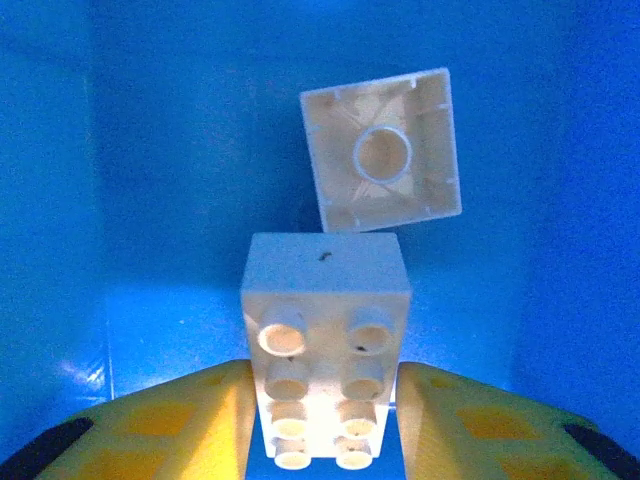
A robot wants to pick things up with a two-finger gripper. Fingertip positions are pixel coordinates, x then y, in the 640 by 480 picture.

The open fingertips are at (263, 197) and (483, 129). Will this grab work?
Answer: Yes

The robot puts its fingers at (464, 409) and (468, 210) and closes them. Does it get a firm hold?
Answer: No

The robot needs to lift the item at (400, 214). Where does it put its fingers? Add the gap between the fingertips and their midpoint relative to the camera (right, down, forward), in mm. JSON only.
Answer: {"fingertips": [[266, 176], [474, 132]], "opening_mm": 55, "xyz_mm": [13, -22, 100]}

